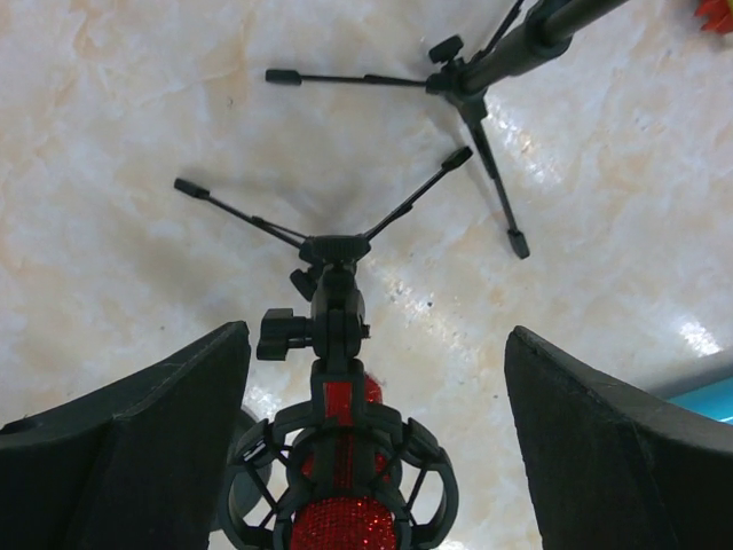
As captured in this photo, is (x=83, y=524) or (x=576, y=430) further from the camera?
(x=576, y=430)

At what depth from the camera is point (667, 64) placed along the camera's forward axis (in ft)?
1.120

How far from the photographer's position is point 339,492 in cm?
18.0

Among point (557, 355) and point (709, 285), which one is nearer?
point (557, 355)

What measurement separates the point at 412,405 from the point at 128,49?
31.7 cm

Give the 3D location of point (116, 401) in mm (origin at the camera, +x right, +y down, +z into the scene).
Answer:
(-44, 23, 88)

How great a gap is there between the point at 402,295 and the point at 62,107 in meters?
0.261

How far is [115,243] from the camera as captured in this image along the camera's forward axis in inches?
13.52

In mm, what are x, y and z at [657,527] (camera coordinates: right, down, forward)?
(40, 35, 67)

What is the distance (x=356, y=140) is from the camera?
1.113ft

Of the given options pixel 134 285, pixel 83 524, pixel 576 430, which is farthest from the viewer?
pixel 134 285

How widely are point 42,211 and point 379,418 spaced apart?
0.939ft

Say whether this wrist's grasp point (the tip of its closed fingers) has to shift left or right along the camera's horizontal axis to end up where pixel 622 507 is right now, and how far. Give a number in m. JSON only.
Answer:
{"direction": "right", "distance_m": 0.039}

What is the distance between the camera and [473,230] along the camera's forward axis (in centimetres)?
35.8

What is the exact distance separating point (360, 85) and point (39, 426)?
0.989 ft

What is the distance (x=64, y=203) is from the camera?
33.6 centimetres

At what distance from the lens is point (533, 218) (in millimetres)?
359

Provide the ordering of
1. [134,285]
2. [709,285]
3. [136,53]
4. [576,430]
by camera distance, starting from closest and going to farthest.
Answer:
[576,430] → [136,53] → [134,285] → [709,285]

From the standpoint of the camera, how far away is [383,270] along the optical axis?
1.180 ft

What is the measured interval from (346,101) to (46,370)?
28.9 cm

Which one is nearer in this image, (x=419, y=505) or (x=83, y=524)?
(x=83, y=524)

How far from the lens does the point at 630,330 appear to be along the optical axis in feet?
1.255

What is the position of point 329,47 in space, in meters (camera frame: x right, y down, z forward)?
(-0.024, -0.150, 0.326)

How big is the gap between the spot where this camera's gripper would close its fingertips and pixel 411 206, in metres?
0.213

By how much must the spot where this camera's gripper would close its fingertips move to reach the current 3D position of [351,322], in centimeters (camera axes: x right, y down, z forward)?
(-0.7, -0.3, 2.2)

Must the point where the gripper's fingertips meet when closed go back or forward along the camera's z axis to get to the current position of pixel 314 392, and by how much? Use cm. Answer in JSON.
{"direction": "forward", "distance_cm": 2.8}
